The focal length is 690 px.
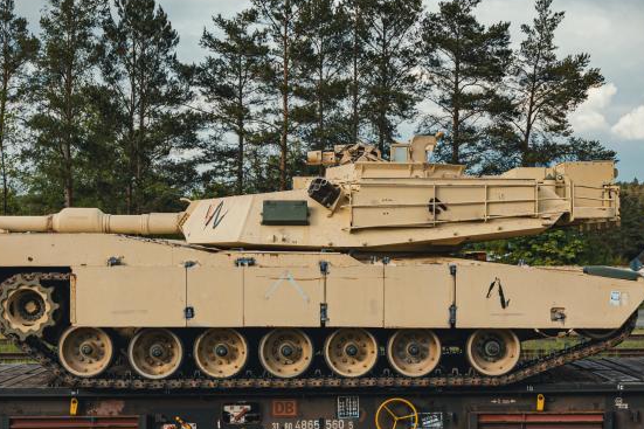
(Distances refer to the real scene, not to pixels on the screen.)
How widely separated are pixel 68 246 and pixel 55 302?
73 cm

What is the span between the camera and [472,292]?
28.3 feet

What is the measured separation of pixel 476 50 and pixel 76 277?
955 inches

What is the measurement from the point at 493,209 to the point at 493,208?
0.02m

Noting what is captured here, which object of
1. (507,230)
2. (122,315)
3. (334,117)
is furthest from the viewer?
(334,117)

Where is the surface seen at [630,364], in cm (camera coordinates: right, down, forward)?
(497, 242, 1111)

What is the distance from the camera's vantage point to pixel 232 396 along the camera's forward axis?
8.65 m

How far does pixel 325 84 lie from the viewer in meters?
27.8

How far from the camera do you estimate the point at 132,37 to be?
29985 millimetres

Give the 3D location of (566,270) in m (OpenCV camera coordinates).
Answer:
(3.15, 0.73, 8.98)

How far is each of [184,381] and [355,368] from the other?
2180 mm

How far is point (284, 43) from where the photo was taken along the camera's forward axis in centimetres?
2811

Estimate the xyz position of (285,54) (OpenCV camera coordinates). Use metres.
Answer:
(-1.47, -6.37, 28.07)

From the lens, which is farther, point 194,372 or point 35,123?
point 35,123

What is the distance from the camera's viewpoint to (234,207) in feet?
32.3

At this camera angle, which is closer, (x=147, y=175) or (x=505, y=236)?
(x=505, y=236)

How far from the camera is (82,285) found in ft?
27.5

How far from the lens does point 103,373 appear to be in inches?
340

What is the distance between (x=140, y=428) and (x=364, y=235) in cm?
391

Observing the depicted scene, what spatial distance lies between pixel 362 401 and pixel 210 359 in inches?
79.8

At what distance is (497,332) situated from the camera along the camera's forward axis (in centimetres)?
891

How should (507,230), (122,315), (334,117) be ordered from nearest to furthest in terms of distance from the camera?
(122,315)
(507,230)
(334,117)

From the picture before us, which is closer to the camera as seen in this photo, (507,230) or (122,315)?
(122,315)
